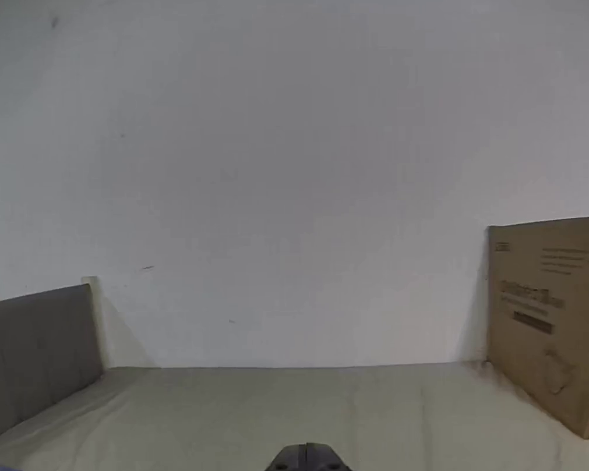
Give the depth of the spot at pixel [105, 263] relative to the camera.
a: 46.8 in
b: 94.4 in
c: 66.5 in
a
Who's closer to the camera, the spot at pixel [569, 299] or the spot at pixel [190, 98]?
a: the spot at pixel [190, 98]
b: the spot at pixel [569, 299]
b
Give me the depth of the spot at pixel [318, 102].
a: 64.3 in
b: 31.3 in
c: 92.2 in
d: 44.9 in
d
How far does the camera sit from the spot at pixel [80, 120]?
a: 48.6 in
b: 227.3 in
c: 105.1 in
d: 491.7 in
a
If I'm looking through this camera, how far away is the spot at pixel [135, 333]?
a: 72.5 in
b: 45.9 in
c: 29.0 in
b
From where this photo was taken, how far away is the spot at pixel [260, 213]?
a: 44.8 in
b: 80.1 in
a
